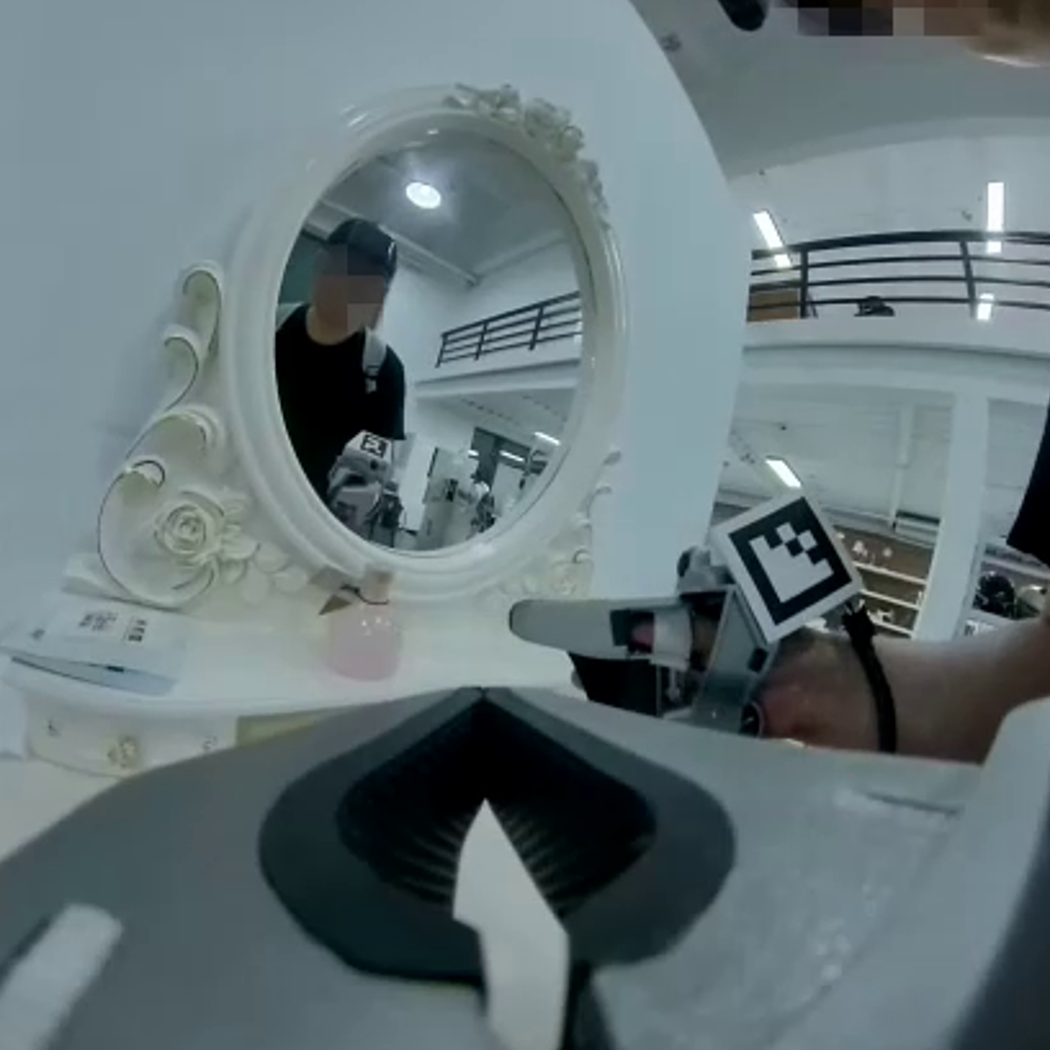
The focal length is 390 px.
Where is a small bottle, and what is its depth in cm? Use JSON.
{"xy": [364, 631], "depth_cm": 34.4}
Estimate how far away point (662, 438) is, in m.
0.73
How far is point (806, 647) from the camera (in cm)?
16.0
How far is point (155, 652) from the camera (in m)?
0.25
